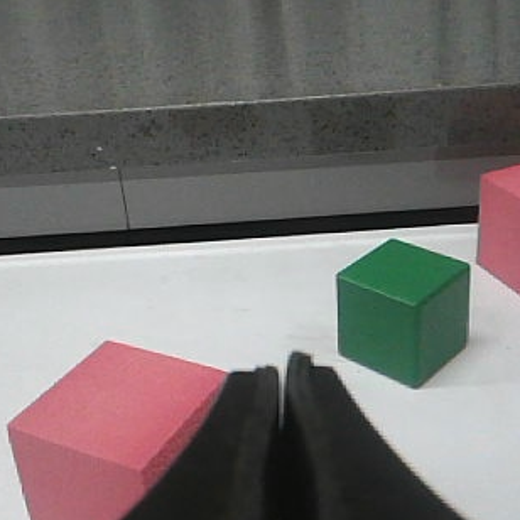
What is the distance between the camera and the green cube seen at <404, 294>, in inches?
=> about 15.0 inches
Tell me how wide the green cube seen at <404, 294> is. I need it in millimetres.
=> about 64 millimetres
